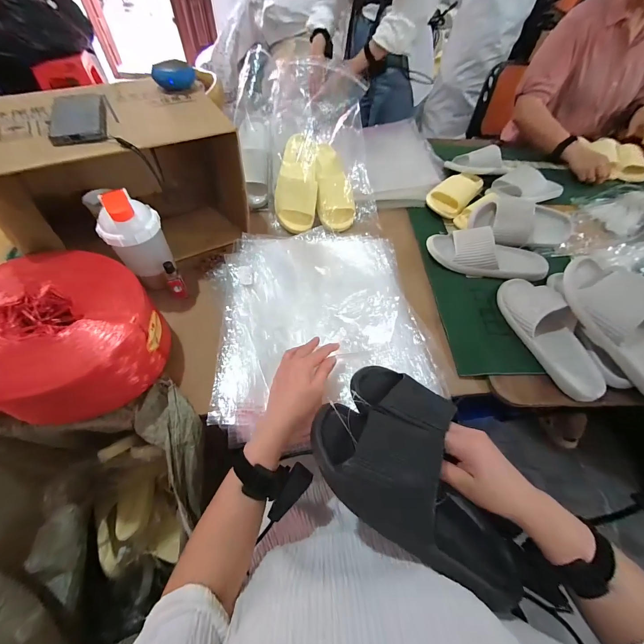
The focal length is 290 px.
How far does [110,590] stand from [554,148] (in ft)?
5.87

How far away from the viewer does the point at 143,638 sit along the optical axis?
256mm

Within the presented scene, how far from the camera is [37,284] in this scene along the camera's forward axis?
0.46m

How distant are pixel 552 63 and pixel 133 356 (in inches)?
63.41

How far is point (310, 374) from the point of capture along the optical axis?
1.372 feet

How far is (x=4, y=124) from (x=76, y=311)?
36.1 cm

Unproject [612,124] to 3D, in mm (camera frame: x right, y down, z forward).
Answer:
(1172, -793, 1215)

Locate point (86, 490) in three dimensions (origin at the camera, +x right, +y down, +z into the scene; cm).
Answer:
(-48.4, 34.7, 59.5)

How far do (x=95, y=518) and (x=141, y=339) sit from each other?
51.7cm

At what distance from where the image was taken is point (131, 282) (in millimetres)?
478

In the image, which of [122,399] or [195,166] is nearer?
[122,399]

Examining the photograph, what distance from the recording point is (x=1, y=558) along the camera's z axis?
504 mm

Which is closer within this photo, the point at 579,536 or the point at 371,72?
the point at 579,536

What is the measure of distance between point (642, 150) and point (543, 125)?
37.6cm

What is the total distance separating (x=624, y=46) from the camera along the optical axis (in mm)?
1041

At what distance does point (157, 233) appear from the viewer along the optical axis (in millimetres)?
547

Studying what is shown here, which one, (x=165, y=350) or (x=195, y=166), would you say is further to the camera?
(x=195, y=166)

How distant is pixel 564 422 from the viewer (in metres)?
1.18

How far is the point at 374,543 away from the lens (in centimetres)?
33.9

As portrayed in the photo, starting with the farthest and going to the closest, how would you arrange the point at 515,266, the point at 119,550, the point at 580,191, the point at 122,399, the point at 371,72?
1. the point at 371,72
2. the point at 580,191
3. the point at 515,266
4. the point at 119,550
5. the point at 122,399

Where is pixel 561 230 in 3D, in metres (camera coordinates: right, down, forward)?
(0.619, -0.234, 0.770)

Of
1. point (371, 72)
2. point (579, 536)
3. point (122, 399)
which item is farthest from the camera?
point (371, 72)

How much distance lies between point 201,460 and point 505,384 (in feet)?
1.83
